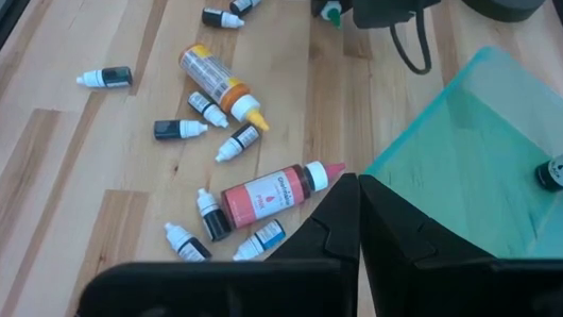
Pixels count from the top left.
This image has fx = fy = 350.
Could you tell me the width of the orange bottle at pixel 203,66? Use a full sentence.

The breadth of the orange bottle at pixel 203,66 is about 3.1 cm.

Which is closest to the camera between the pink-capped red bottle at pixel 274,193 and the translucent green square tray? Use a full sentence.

Out of the pink-capped red bottle at pixel 274,193 and the translucent green square tray, closest to the camera is the pink-capped red bottle.

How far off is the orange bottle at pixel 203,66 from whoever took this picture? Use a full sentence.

Looking through the camera, the orange bottle at pixel 203,66 is about 35.0 cm away.

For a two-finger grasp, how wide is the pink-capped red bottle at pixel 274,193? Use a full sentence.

The true width of the pink-capped red bottle at pixel 274,193 is 3.3 cm.

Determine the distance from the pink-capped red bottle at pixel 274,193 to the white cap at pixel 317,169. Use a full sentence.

The white cap at pixel 317,169 lies at a distance from the pink-capped red bottle at pixel 274,193 of about 4.6 cm.

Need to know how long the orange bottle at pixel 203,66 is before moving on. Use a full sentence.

Tip to tip, the orange bottle at pixel 203,66 measures about 11.7 cm.

